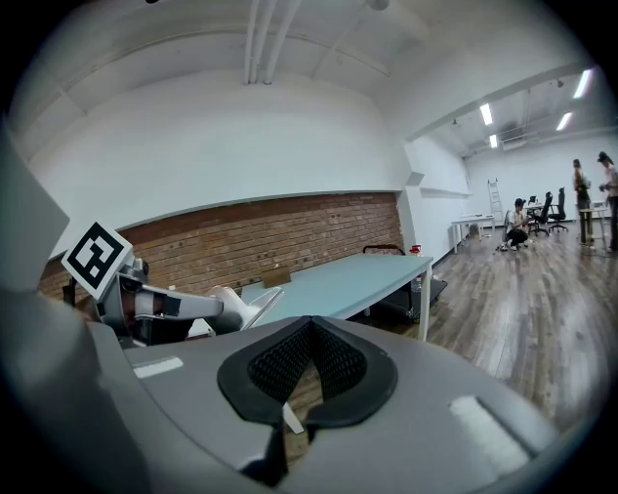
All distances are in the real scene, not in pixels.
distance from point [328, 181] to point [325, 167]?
about 14.0 centimeters
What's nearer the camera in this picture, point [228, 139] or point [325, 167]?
point [228, 139]
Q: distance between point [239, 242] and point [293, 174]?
about 71.8 centimeters
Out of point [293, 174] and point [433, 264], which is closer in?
point [293, 174]
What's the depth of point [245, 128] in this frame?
about 99.6 centimeters
